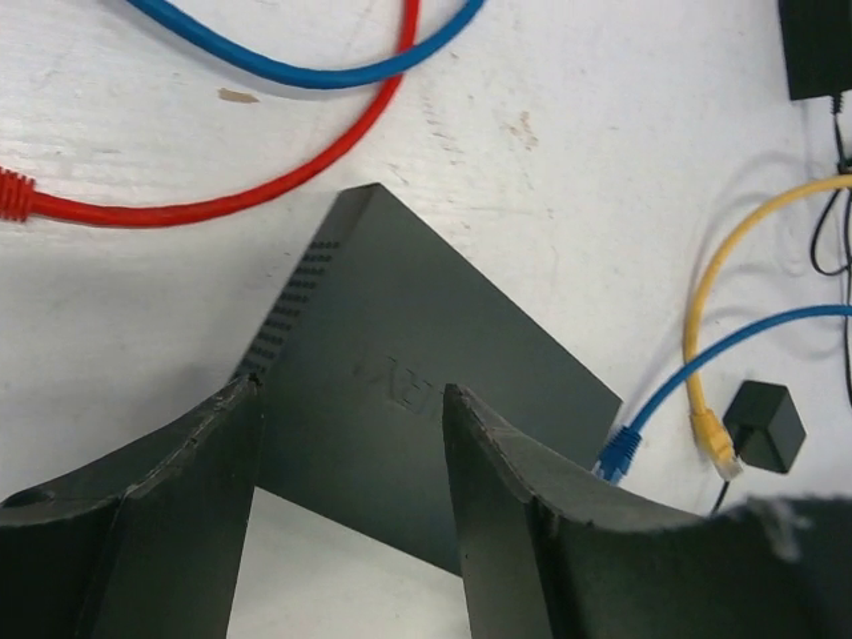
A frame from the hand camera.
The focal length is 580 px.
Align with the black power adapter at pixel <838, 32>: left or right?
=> right
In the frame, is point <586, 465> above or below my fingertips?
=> below
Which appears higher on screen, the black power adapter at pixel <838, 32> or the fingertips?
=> the black power adapter at pixel <838, 32>
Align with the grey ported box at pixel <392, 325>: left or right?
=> right
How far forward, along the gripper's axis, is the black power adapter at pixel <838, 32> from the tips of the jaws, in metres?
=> approximately 0.259 metres
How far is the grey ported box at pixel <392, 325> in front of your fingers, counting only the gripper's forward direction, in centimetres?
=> approximately 3.9 centimetres
